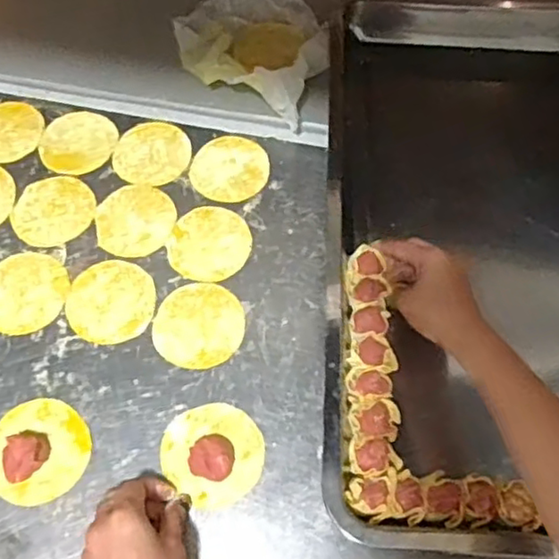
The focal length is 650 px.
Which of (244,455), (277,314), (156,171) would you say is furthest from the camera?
(156,171)

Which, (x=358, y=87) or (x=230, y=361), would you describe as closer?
(x=230, y=361)

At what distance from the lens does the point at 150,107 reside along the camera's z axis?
71.8 centimetres

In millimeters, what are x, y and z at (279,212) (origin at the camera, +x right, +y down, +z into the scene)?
(-1, -69, 659)

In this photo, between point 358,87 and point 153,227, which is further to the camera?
point 358,87

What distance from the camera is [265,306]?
610 millimetres

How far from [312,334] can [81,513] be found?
0.799ft

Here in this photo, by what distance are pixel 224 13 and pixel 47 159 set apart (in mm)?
277

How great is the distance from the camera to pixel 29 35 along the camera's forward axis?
2.589 ft

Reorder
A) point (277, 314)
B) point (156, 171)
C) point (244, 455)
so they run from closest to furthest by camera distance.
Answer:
point (244, 455) → point (277, 314) → point (156, 171)

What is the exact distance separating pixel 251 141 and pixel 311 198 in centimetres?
9.8

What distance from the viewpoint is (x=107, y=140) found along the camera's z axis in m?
0.69

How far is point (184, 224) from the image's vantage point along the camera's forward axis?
2.132ft

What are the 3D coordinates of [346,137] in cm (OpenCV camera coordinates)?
(6.9, -14.9, 66.5)

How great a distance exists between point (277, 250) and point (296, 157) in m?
0.12

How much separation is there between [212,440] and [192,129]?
0.35m

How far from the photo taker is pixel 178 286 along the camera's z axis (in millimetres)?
618

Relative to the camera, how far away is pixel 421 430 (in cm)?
65.3

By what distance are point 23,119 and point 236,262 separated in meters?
0.30

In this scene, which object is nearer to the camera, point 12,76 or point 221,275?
point 221,275

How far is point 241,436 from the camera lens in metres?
0.56

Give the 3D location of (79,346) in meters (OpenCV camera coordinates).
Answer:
(-0.182, 0.060, 0.589)

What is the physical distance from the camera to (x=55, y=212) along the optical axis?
0.65m
